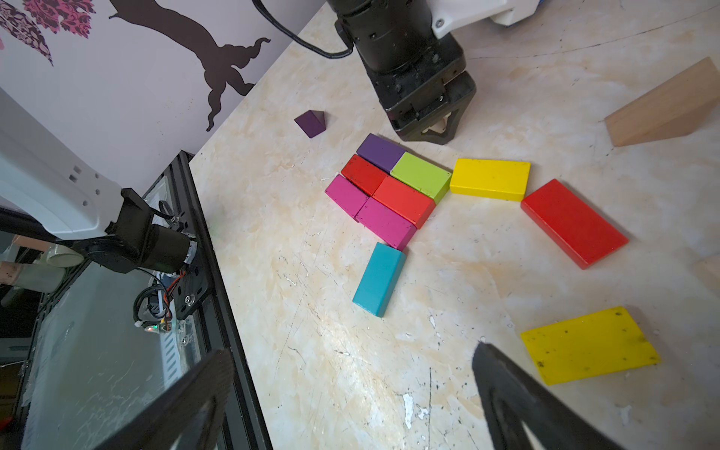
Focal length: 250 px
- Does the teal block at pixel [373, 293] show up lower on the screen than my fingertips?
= no
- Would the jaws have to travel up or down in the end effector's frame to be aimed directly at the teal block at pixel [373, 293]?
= down
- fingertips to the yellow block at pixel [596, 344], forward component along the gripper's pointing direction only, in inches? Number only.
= 1.9
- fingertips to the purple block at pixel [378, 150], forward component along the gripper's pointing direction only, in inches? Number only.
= 9.5
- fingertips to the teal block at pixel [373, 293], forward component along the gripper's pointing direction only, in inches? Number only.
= 4.8
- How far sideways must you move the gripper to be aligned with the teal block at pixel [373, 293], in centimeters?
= 2.0 right
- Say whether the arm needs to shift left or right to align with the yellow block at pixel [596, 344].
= right
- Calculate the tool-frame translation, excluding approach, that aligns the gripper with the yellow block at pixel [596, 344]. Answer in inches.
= 6.0 right and 2.0 down
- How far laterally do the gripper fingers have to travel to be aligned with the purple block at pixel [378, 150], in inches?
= 1.2 right
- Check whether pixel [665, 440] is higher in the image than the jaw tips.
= no
